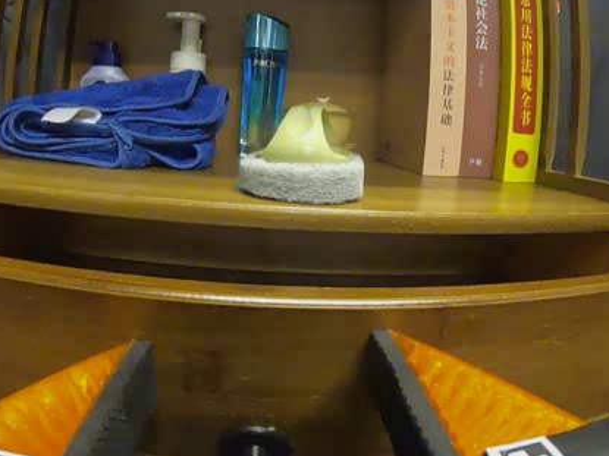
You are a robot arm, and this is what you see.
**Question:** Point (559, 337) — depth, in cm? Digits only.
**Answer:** 16.5

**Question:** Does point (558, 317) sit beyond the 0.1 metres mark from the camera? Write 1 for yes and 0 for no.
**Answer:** 1

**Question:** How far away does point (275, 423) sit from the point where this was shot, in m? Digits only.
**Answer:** 0.156

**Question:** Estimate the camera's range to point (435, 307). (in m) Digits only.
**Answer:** 0.155

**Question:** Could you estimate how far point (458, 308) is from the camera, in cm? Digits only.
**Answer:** 15.6

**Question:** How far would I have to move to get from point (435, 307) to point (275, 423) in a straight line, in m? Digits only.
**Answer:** 0.071

